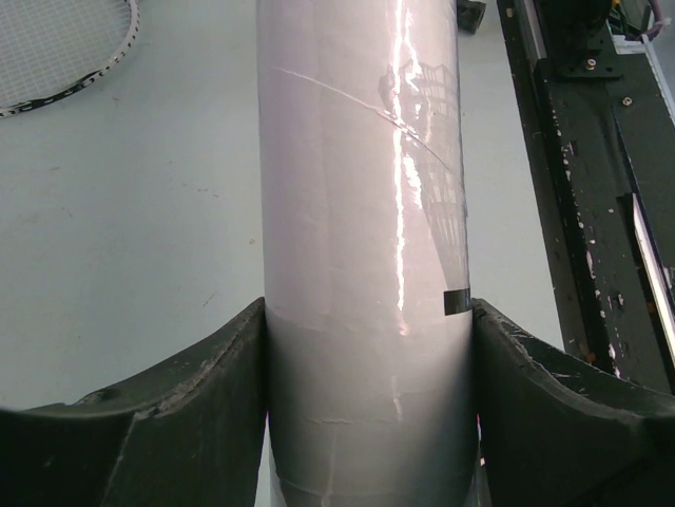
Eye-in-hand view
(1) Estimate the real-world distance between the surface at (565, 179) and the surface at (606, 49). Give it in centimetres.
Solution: Around 17.3 cm, point to point.
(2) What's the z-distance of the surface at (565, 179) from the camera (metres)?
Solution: Somewhere near 0.398 m.
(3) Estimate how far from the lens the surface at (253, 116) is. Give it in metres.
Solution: I'd estimate 0.442 m.
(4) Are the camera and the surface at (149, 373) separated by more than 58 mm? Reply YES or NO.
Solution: YES.
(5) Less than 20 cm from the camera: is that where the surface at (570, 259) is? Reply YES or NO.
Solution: NO.
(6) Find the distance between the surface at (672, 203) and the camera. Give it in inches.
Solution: 14.8 in or so.
